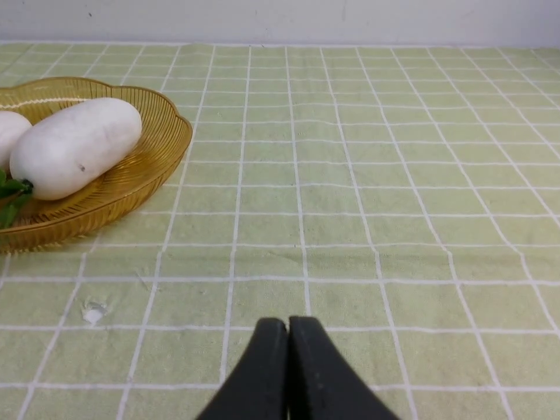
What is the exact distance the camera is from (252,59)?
713 millimetres

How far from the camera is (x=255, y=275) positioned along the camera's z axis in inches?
13.83

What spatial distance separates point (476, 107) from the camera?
0.60 m

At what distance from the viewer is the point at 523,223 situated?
412 mm

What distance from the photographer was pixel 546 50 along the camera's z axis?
0.78 meters

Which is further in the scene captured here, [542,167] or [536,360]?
[542,167]

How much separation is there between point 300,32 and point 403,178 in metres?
0.38

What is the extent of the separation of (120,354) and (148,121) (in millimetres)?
247

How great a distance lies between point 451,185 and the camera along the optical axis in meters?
0.46

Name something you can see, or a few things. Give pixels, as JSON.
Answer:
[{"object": "amber plate", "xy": [143, 170]}]

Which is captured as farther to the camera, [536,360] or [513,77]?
[513,77]

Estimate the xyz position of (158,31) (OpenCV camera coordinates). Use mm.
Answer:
(-170, -250, 744)

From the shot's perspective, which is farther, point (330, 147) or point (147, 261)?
point (330, 147)

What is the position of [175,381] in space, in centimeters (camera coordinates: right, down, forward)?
(-5.6, 9.2, 28.1)

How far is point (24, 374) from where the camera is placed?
0.922 ft

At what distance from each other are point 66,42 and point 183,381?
0.61 m

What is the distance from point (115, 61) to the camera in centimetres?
68.4

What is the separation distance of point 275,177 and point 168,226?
111 millimetres
